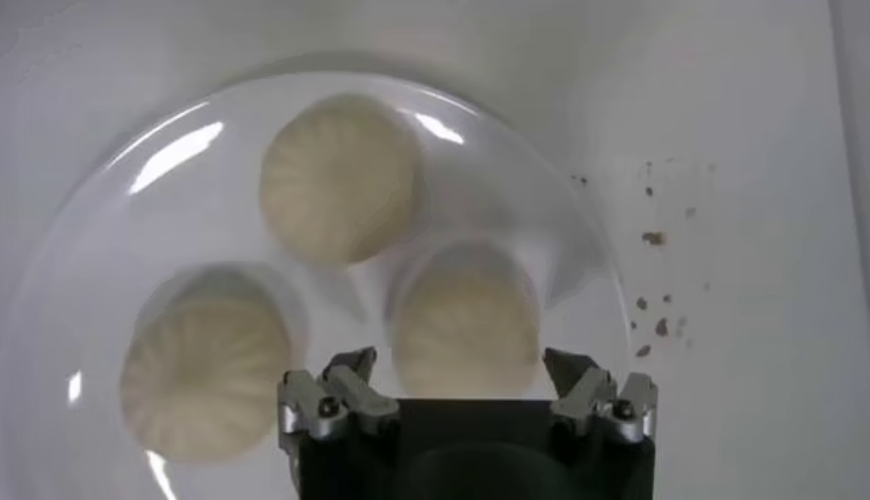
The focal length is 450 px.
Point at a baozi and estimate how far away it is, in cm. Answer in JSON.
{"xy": [341, 177], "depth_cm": 21.9}
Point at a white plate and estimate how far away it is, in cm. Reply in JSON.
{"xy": [82, 260], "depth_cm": 21.4}
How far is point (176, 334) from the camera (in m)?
0.205
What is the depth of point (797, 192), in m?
0.289
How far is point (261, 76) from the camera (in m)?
0.248
